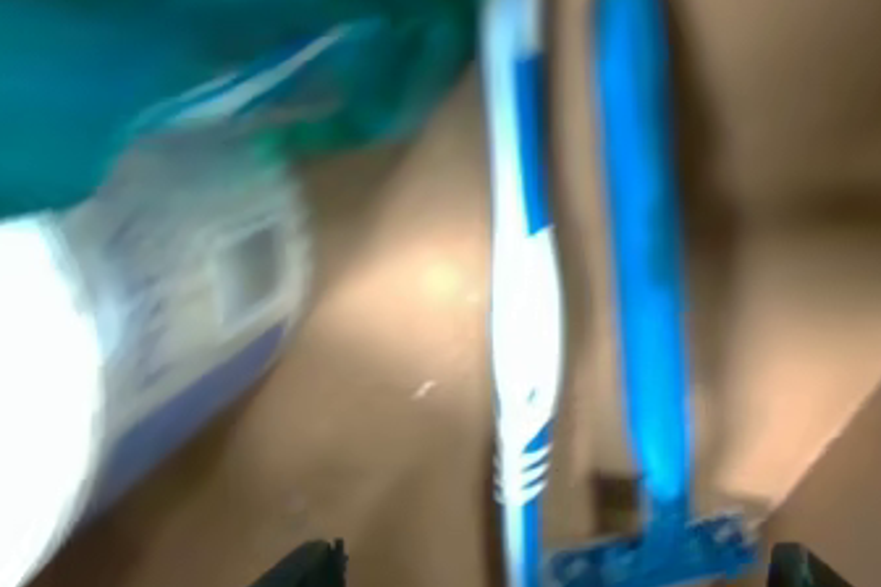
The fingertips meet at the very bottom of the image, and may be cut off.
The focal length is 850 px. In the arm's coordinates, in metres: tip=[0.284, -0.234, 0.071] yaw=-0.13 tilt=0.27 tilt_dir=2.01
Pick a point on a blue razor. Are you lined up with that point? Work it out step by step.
Blue razor: pixel (638, 362)
Going straight down, the gripper lands at: (612, 364)
Error right in the picture: about 0.006 m
Error up in the picture: about 0.002 m
Picture right, in the arm's axes = (cos(yaw), sin(yaw)) = (cos(-0.13), sin(-0.13)) = (0.992, -0.130)
Picture up, in the arm's axes = (-sin(yaw), cos(yaw)) = (0.130, 0.992)
Move = error right * picture right + error up * picture up = 0.006 * (0.992, -0.130) + 0.002 * (0.130, 0.992) = (0.006, 0.001) m
Goal = tip + move = (0.284, -0.234) + (0.006, 0.001) = (0.290, -0.233) m
Distance to move = sqrt(0.006^2 + 0.001^2) = 0.006 m
Lined up (within 0.02 m)? 0.006 < 0.02, so yes
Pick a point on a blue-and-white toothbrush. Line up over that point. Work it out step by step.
Blue-and-white toothbrush: pixel (520, 307)
Going straight down, the gripper lands at: (612, 364)
Error right in the picture: about -0.018 m
Error up in the picture: about 0.012 m
Picture right, in the arm's axes = (cos(yaw), sin(yaw)) = (cos(-0.13), sin(-0.13)) = (0.992, -0.130)
Picture up, in the arm's axes = (-sin(yaw), cos(yaw)) = (0.130, 0.992)
Move = error right * picture right + error up * picture up = -0.018 * (0.992, -0.130) + 0.012 * (0.130, 0.992) = (-0.016, 0.014) m
Goal = tip + move = (0.284, -0.234) + (-0.016, 0.014) = (0.268, -0.220) m
Distance to move = sqrt((-0.016)^2 + 0.014^2) = 0.021 m
Lined up already (within 0.02 m)? 0.021 >= 0.02, so no
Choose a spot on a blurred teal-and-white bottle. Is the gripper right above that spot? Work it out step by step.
Blurred teal-and-white bottle: pixel (11, 307)
Going straight down, the gripper lands at: (612, 364)
Error right in the picture: about -0.061 m
Error up in the picture: about 0.029 m
Picture right, in the arm's axes = (cos(yaw), sin(yaw)) = (cos(-0.13), sin(-0.13)) = (0.992, -0.130)
Picture up, in the arm's axes = (-sin(yaw), cos(yaw)) = (0.130, 0.992)
Move = error right * picture right + error up * picture up = -0.061 * (0.992, -0.130) + 0.029 * (0.130, 0.992) = (-0.057, 0.037) m
Goal = tip + move = (0.284, -0.234) + (-0.057, 0.037) = (0.227, -0.197) m
Distance to move = sqrt((-0.057)^2 + 0.037^2) = 0.068 m
Lined up (within 0.02 m)? 0.068 >= 0.02, so no
